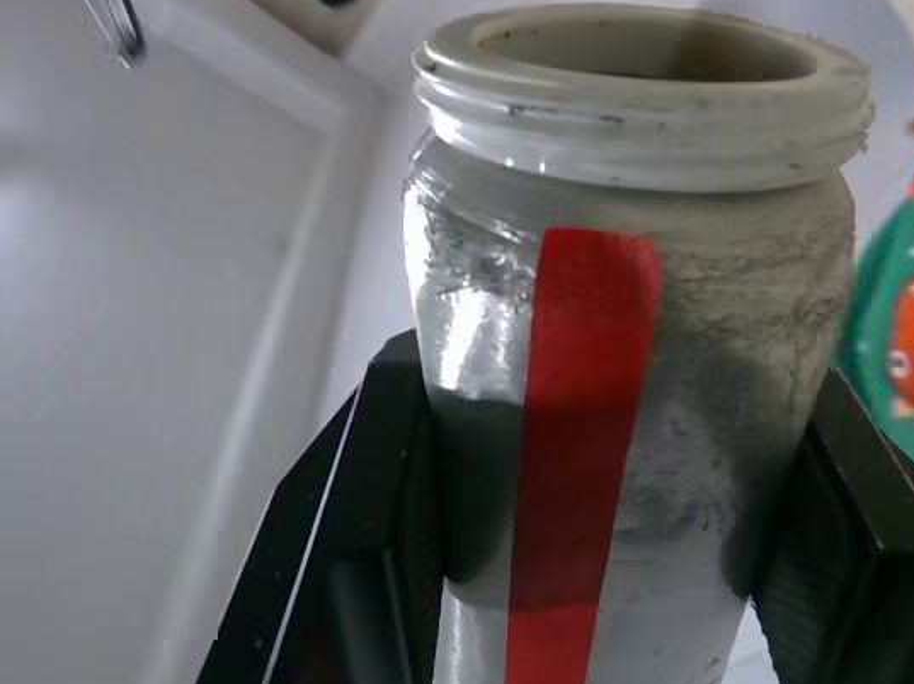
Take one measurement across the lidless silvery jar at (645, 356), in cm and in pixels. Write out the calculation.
Actual size ≈ 4.0 cm
Opposite edges: (421, 342), (825, 369)
Size in pixels = √((825 - 421)² + (369 - 342)²) = 405 px
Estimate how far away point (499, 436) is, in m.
0.064
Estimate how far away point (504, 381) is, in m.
0.062
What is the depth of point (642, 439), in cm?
6.1
